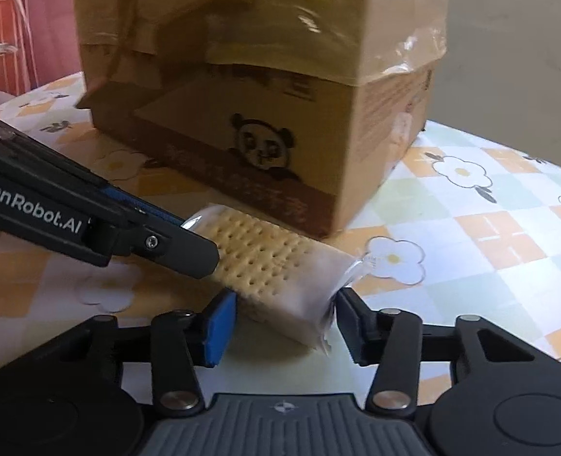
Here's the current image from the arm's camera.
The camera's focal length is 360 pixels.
Q: Identify the one closer to the camera: the pale curved wall located at [554, 31] or the cracker pack located at [268, 269].
A: the cracker pack
Q: Identify the one closer to the camera: the flower-checked cloth located at [529, 226] or pixel [392, 11].
A: pixel [392, 11]
Q: Identify the one closer to the camera: the cardboard box located at [287, 56] or pixel [47, 0].
A: the cardboard box located at [287, 56]
Q: Identify the one closer to the camera: pixel [193, 28] or pixel [227, 188].
A: pixel [193, 28]
Q: Identify the one closer to the camera: pixel [304, 214] or pixel [283, 32].
A: pixel [283, 32]
Q: How far is the pale curved wall located at [554, 31] away from the flower-checked cloth located at [529, 226]?
A: about 122.8 cm
